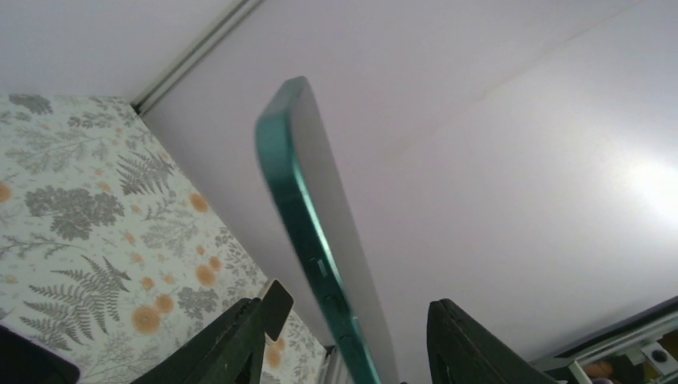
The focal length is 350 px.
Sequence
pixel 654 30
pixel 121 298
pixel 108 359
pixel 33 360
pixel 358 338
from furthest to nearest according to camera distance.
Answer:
pixel 654 30 → pixel 121 298 → pixel 108 359 → pixel 33 360 → pixel 358 338

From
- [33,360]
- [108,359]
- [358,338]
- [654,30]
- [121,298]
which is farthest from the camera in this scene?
[654,30]

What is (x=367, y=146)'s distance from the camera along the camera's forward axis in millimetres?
730

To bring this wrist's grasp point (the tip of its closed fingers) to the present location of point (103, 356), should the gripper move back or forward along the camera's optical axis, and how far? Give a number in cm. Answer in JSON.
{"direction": "forward", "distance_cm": 31.2}

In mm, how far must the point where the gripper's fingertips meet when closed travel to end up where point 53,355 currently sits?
424

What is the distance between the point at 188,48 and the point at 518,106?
26.47 inches

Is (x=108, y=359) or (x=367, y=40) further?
(x=367, y=40)

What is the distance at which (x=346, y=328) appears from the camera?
9.1cm

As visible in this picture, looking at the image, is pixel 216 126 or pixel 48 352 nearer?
pixel 48 352

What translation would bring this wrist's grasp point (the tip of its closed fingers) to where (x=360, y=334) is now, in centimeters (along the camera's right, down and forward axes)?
(0.4, 0.4, -0.2)

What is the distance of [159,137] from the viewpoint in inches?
31.00

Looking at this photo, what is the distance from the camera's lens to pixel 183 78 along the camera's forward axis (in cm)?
74.9

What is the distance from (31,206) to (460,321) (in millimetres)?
558

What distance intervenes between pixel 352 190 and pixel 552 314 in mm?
521

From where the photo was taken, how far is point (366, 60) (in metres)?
0.688

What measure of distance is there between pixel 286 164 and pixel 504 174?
2.363 ft

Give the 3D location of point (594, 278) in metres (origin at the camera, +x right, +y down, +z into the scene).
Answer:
(0.537, 0.184, 0.724)

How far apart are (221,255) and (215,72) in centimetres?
38.5

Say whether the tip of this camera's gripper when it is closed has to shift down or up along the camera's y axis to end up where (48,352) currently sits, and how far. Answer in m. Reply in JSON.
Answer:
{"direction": "down", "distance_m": 0.134}

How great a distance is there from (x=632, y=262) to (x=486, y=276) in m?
0.287

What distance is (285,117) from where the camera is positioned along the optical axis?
0.074 metres

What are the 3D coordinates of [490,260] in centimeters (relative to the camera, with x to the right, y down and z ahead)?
(32.6, 15.1, 75.0)

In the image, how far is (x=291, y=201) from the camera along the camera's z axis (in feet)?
0.242

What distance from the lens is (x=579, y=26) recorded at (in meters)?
0.619

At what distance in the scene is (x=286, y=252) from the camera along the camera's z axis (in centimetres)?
81.2

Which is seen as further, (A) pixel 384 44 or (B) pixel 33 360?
(A) pixel 384 44

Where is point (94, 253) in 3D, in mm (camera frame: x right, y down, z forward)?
(-339, 86, 472)
